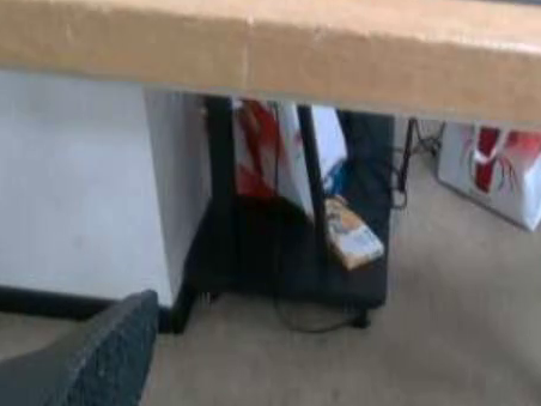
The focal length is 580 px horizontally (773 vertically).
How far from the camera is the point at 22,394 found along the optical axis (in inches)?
3.38

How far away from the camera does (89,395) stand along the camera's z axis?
0.092 m

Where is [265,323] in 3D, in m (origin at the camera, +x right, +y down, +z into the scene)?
(-0.008, 0.194, 1.240)

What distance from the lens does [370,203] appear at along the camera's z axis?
140.7 cm

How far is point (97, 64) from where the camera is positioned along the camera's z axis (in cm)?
23.0

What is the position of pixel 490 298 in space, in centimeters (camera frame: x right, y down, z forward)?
(50.7, 16.5, 128.6)

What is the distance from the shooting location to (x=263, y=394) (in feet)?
3.622

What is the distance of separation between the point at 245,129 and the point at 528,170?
0.706 m

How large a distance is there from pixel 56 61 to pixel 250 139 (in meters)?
1.075

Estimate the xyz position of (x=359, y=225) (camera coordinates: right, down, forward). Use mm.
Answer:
(204, 40, 1311)

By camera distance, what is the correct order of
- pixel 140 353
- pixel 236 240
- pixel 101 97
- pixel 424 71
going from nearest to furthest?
pixel 140 353, pixel 424 71, pixel 101 97, pixel 236 240

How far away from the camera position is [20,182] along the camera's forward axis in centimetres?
114.3

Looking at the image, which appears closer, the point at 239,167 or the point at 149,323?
the point at 149,323

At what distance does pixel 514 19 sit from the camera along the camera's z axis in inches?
8.20

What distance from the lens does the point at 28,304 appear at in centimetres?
125.8

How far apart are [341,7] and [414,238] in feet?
4.187

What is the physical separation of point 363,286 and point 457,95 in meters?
1.029

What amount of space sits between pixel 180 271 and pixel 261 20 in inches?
41.34

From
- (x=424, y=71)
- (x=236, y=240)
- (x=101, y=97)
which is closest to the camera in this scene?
(x=424, y=71)

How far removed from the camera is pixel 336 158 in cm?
135.3

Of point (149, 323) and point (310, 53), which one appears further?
point (310, 53)

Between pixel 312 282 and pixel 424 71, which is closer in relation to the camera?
pixel 424 71
